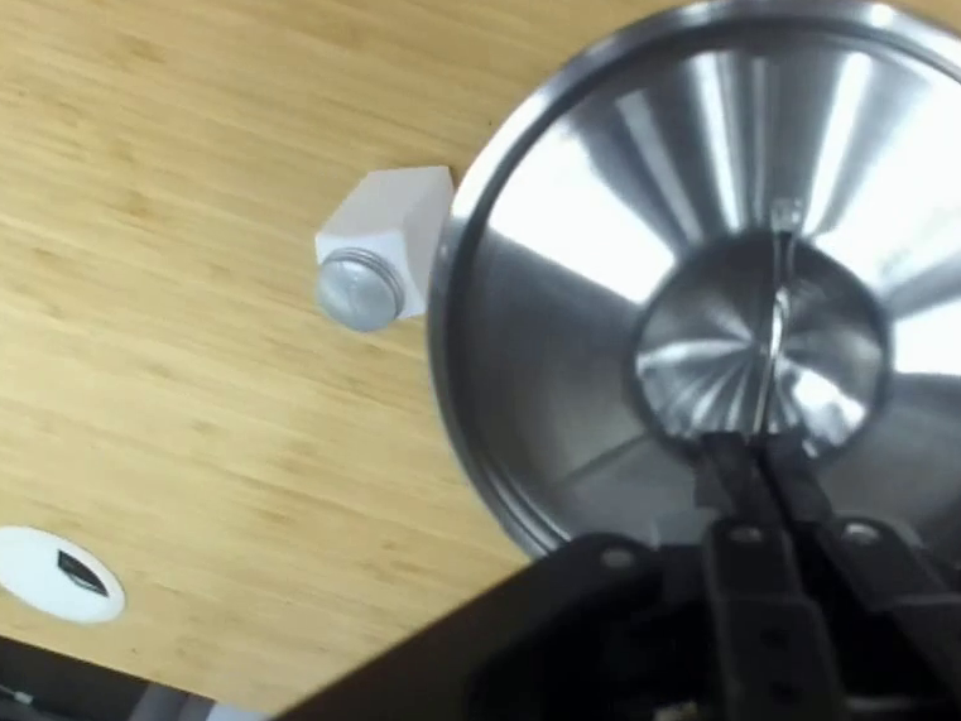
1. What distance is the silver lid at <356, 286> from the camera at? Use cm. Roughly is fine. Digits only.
33
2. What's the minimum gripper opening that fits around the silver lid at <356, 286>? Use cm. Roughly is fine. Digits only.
3
